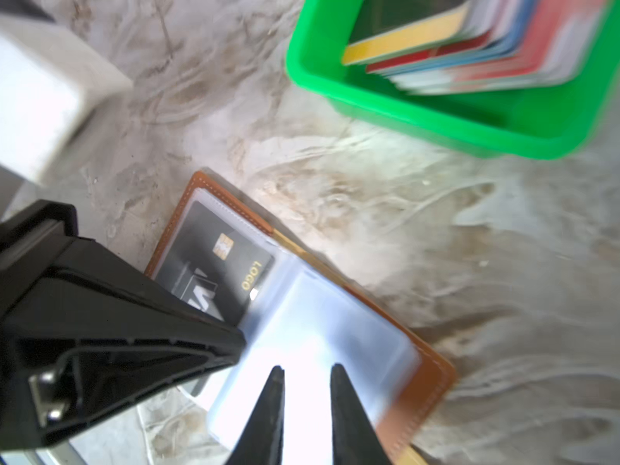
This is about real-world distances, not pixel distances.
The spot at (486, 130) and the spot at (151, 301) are 13.2 cm apart.
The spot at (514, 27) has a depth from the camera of 8.0 cm.
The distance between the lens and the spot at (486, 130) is 7.7 cm.
